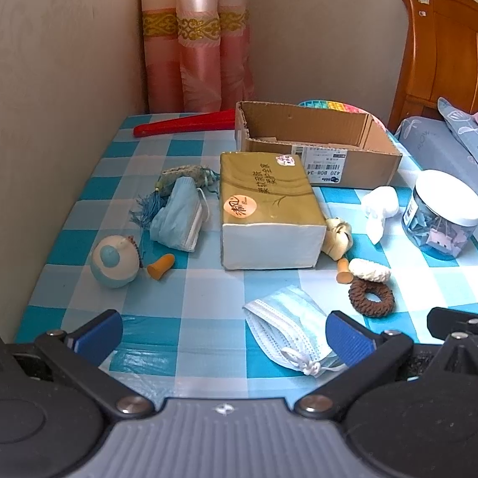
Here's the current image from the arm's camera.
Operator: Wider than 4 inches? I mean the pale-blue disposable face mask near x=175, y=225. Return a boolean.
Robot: False
